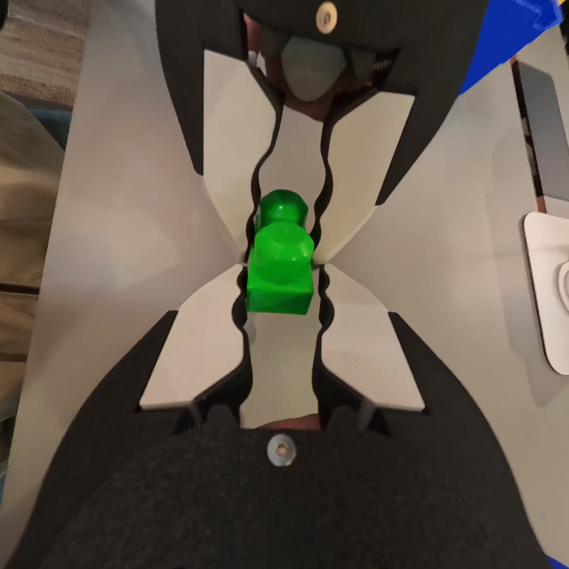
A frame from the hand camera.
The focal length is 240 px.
Along the camera's viewing axis, point (29,497) is 0.15 m out.
Point (461,111) is more remote from the camera than point (446,106) by 0.26 m.
In this photo, of point (492,103) and the blue bin at pixel (517,40), the more distant one is point (492,103).
